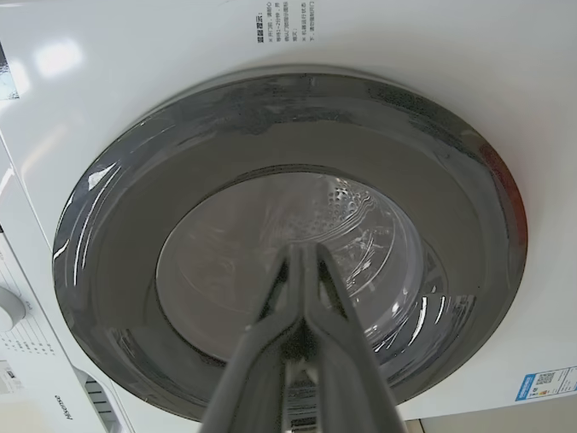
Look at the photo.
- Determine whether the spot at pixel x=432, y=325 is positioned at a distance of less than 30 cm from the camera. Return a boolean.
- False
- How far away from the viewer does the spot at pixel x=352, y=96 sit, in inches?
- Roughly 14 in from the viewpoint.
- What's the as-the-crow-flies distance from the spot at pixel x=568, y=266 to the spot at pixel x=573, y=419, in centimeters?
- About 41 cm, straight-line.
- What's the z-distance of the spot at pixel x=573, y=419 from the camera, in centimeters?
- 75 cm, roughly.
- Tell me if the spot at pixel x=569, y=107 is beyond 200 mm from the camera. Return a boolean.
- True
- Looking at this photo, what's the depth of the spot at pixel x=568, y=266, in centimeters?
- I'd estimate 54 cm.
